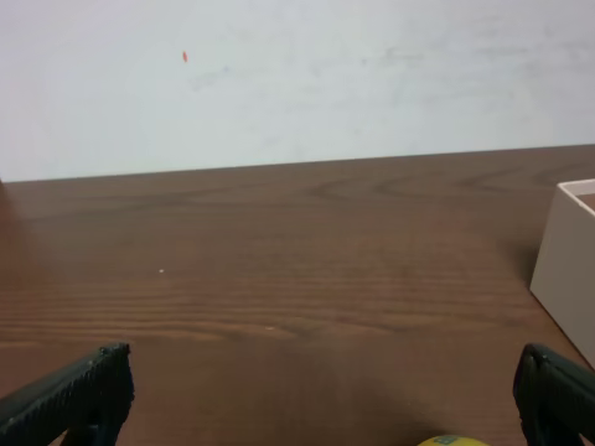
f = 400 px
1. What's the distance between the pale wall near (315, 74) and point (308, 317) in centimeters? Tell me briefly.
approx 34.1cm
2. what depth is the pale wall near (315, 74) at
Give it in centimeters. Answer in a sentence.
The pale wall near (315, 74) sits about 53.7cm away.
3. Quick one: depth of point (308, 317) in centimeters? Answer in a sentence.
Point (308, 317) sits about 33.9cm away.
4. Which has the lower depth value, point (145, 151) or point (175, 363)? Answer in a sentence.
Point (175, 363) is the nearer one.
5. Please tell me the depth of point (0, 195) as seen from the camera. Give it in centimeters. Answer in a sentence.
Its depth is about 63.6cm.
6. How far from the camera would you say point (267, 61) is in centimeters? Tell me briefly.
53.1cm, roughly.
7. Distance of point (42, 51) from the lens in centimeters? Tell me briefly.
Close to 54.7cm.
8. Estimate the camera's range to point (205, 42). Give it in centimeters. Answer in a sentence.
That's 52.4cm.
